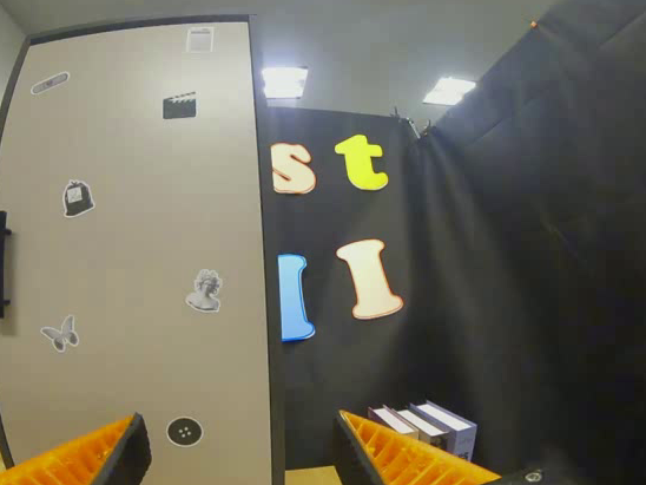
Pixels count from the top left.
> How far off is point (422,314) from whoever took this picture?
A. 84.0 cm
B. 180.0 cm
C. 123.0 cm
C
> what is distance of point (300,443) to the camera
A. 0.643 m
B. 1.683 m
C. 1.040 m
C
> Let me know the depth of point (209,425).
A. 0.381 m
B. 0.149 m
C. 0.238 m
A
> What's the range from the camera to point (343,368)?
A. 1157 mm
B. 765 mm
A
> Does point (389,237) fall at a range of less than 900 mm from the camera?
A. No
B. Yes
A
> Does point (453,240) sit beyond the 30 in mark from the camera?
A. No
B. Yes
B
